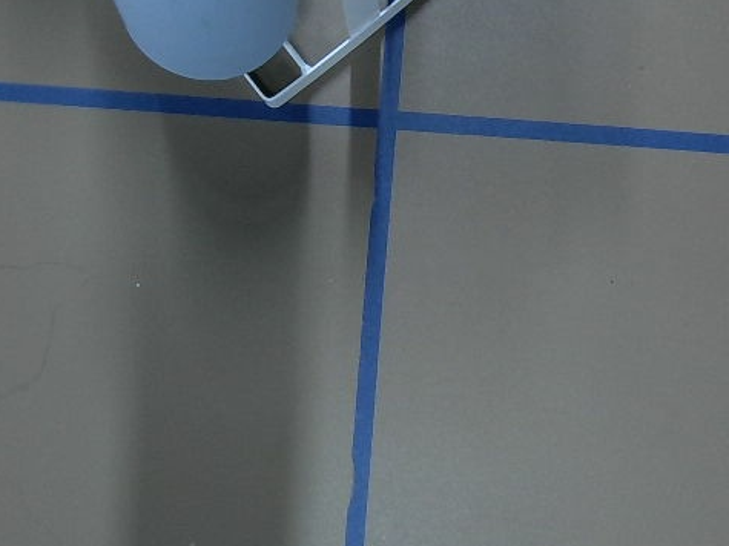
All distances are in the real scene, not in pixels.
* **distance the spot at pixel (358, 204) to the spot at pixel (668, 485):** 23 centimetres
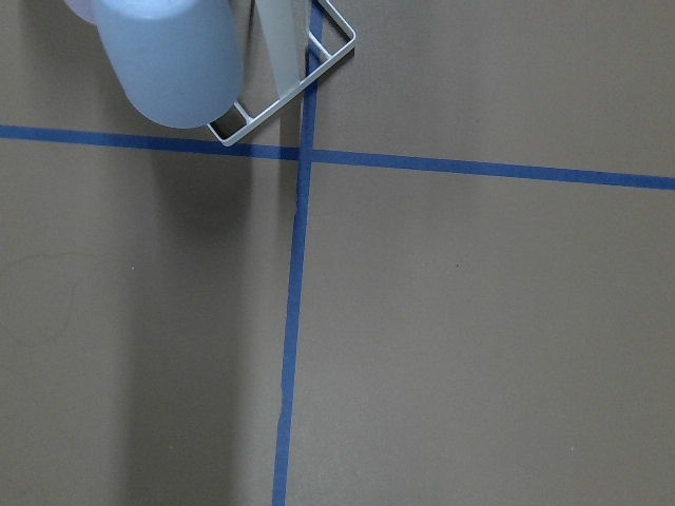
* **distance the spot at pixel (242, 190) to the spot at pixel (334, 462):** 23 centimetres
